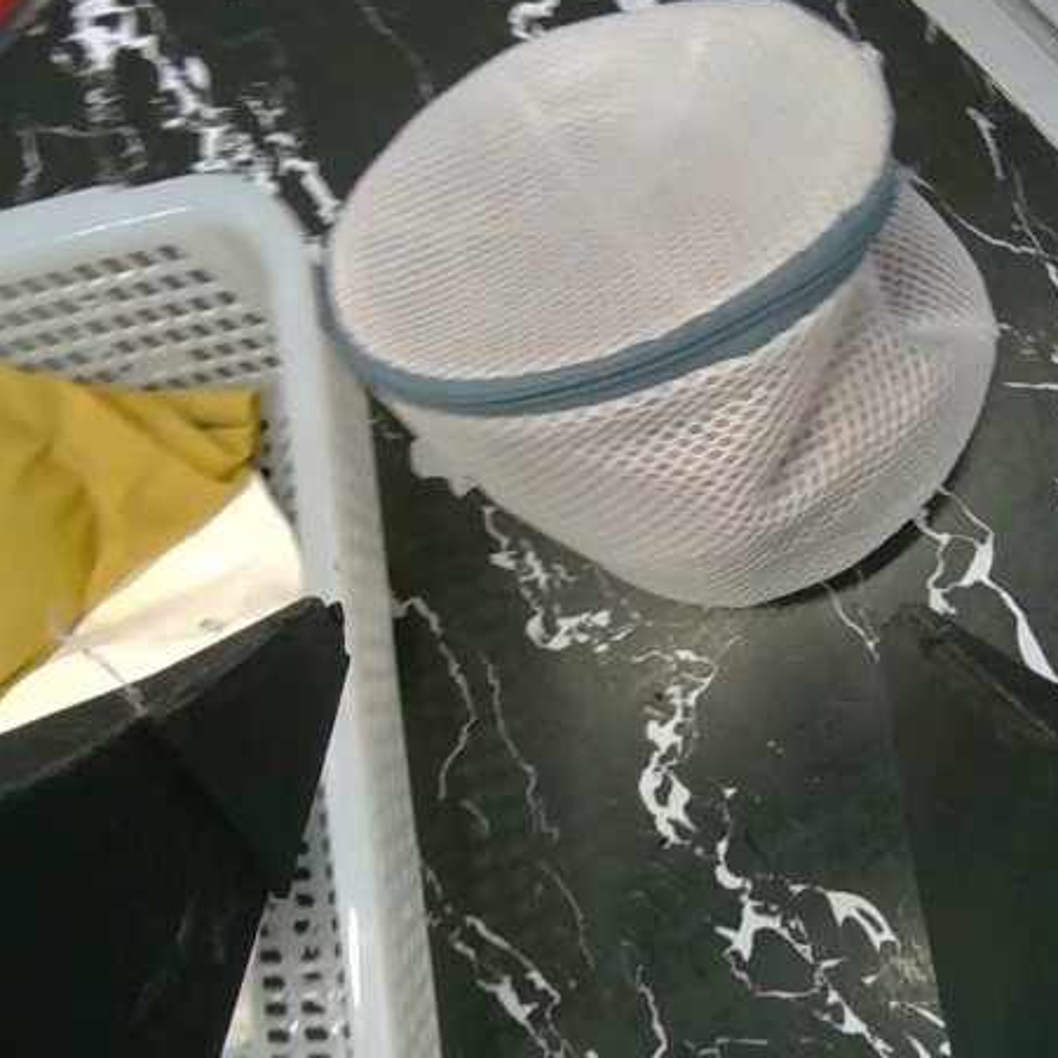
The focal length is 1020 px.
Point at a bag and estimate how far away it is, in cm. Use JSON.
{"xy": [658, 308], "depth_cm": 23.3}
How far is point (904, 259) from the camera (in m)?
0.297
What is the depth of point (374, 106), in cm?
40.8
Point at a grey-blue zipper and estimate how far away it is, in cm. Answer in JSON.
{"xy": [754, 317], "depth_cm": 22.3}
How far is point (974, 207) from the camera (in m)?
0.351
